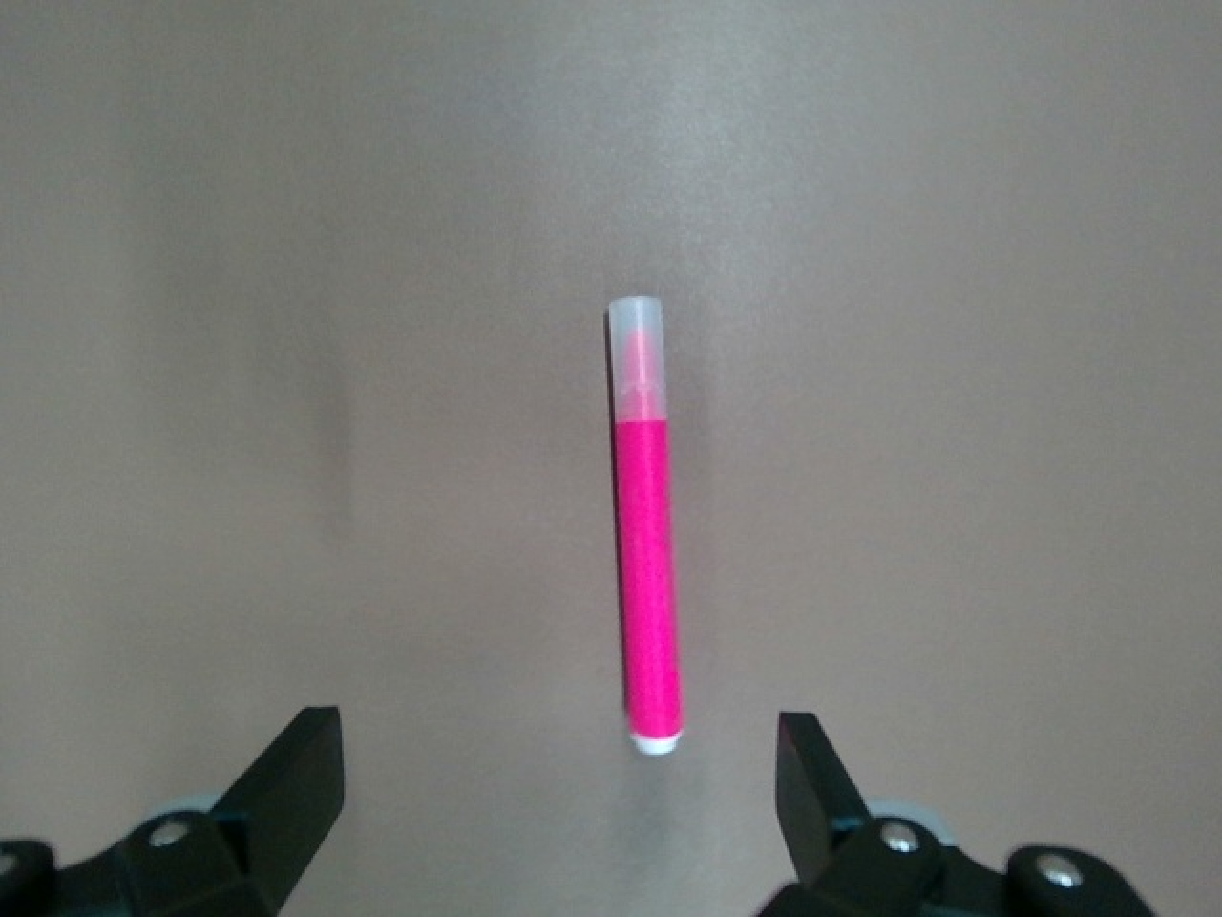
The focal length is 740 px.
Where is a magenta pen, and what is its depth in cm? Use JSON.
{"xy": [634, 319], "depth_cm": 21.3}
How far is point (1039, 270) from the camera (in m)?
0.228
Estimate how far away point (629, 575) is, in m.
0.215
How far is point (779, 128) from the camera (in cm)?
22.0
